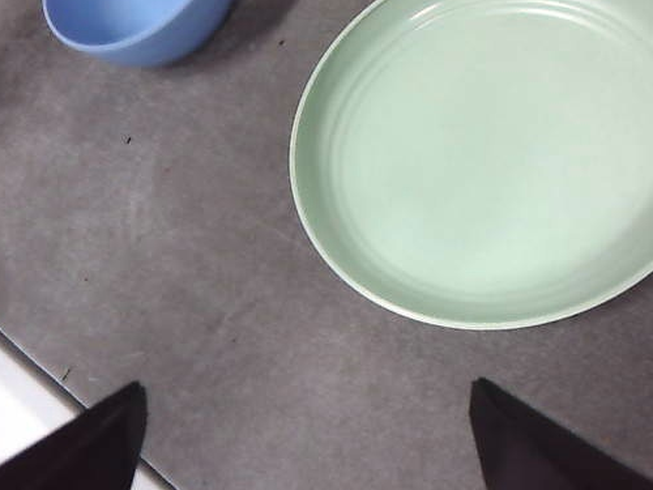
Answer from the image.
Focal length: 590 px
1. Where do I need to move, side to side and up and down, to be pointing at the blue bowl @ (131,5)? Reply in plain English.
Jog 12.7 centimeters to the left and 8.7 centimeters up.
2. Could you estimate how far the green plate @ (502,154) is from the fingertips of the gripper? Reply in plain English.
approx 21.9 centimeters
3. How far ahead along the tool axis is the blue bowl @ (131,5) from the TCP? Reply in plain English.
Approx. 35.8 centimeters.
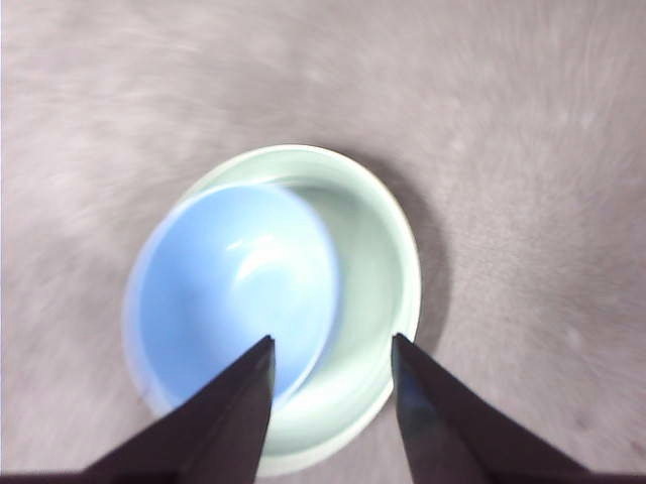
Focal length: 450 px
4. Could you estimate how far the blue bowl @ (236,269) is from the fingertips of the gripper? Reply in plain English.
approx 19.2 centimeters
